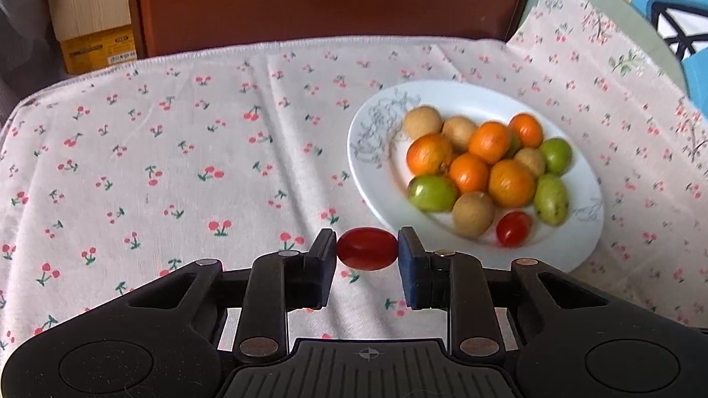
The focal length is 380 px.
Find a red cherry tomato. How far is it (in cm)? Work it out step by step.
Pixel: (366, 247)
Edges: (367, 227), (367, 271)
Apparent span = 271 - 227 = 44 px
Physical span ≈ 1.7 cm
Depth = focal length × physical span / apparent span = 380 × 1.7 / 44 = 14.7 cm
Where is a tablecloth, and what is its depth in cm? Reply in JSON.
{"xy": [142, 161], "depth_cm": 23.3}
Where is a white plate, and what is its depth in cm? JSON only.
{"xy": [578, 242], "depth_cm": 22.6}
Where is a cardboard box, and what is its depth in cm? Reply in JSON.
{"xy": [90, 19], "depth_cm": 35.5}
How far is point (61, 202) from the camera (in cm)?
18.9
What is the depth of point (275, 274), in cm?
8.9
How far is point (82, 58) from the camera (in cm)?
39.2
